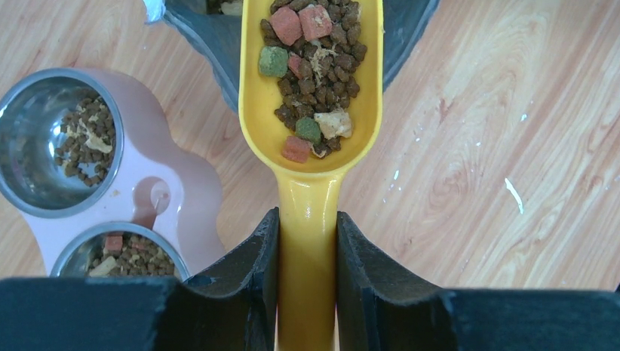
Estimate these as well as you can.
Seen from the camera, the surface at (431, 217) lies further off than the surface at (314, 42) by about 15 cm.
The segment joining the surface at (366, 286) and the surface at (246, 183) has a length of 26 cm.
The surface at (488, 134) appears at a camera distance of 30 cm.
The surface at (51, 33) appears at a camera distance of 35 cm.
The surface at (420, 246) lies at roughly 30 cm from the camera.
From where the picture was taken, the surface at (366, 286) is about 7 cm away.
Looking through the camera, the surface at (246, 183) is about 32 cm away.
